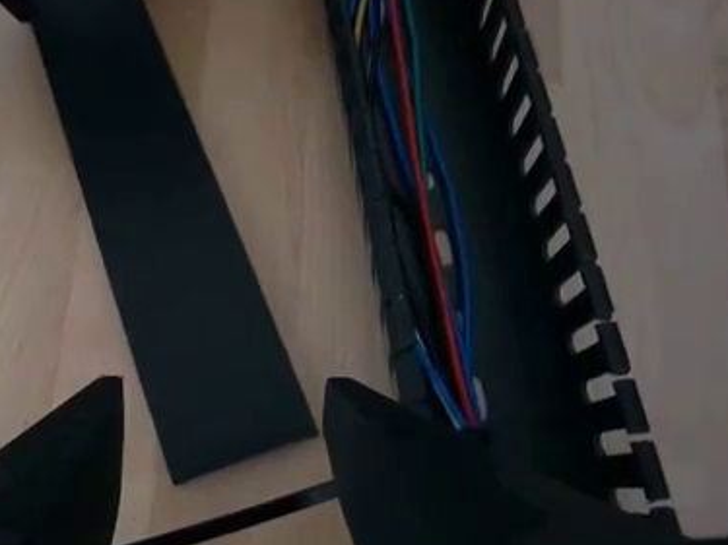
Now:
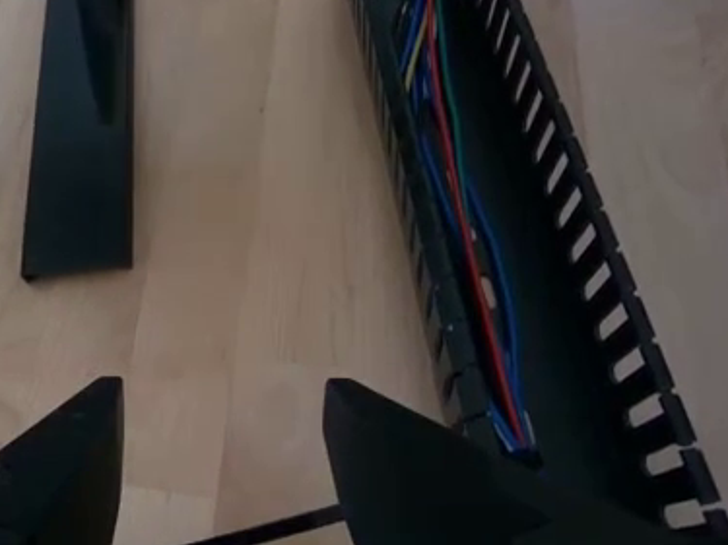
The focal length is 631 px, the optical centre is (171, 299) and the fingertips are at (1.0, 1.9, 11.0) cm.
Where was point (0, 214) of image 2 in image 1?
out of view
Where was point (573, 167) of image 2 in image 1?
[537, 111]
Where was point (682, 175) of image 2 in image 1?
[665, 106]
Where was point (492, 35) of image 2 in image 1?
out of view
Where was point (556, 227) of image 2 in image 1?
[519, 174]
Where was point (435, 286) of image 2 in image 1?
[377, 251]
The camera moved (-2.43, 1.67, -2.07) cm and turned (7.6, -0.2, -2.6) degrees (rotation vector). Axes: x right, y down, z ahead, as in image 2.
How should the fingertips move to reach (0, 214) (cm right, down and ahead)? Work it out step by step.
In image 1: out of view, so can't triangulate
Depth by eye ≈ 31.0 cm
Right of the camera = (x - centre x) · depth / focal length = (0 - 171) · 31.0 / 631 = -8.4 cm
Down from the camera = (y - centre y) · depth / focal length = (214 - 299) · 31.0 / 631 = -4.2 cm
From the fingertips = (right, down, depth) - fingertips = (-8.4, -4.2, 31.0) - (1.0, 1.9, 11.0) = (-9.4, -6.1, 20.0) cm
Between the fingers? no
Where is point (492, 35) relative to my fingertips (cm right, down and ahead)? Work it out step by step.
In image 1: out of view, so can't triangulate
Depth by eye ≈ 25.9 cm
Right of the camera ≈ 13.3 cm
Down from the camera ≈ -11.0 cm
From the fingertips = (right, down, depth) - fingertips = (13.3, -11.0, 25.9) - (1.0, 1.9, 11.0) = (12.3, -12.9, 14.9) cm
Between the fingers? no
